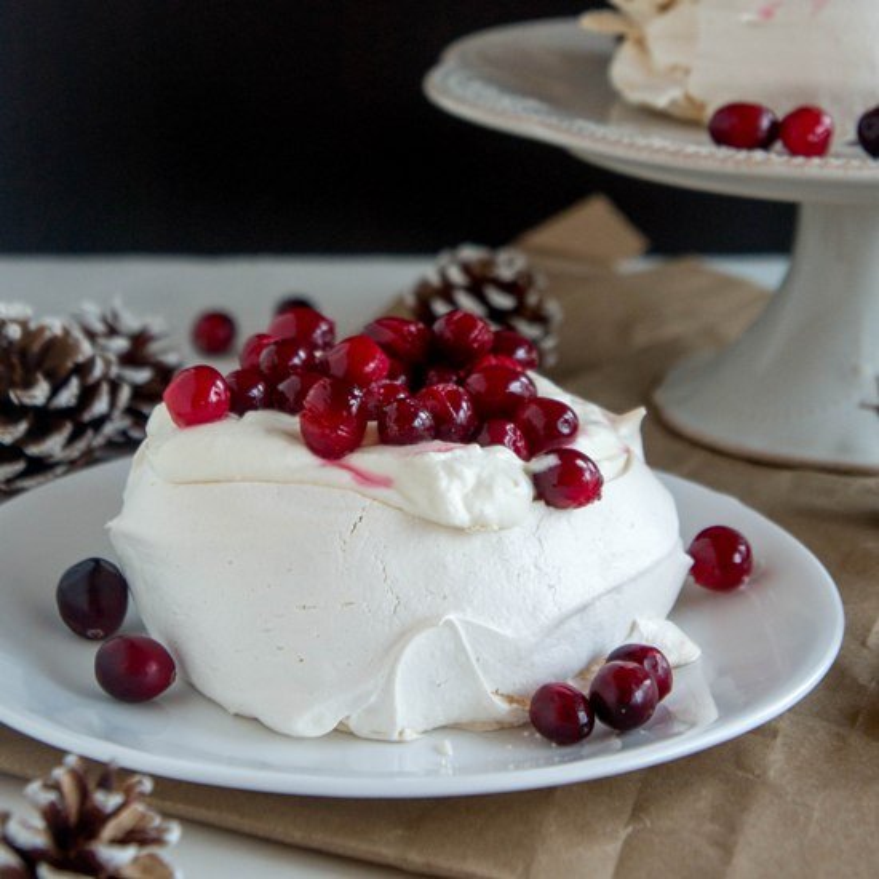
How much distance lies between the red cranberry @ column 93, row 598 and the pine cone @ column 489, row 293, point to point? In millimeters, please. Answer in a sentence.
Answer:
From the red cranberry @ column 93, row 598 to the pine cone @ column 489, row 293 it is 251mm.
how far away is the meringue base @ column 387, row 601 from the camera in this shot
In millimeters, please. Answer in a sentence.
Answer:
The meringue base @ column 387, row 601 lies at roughly 480mm from the camera.
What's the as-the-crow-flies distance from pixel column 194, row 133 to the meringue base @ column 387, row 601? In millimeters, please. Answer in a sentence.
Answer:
The distance separating pixel column 194, row 133 and the meringue base @ column 387, row 601 is roughly 407mm.
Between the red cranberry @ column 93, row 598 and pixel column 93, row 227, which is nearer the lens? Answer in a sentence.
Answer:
Between pixel column 93, row 227 and the red cranberry @ column 93, row 598, the one more in the foreground is the red cranberry @ column 93, row 598.
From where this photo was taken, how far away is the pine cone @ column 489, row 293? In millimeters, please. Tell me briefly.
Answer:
The pine cone @ column 489, row 293 sits 734mm from the camera.
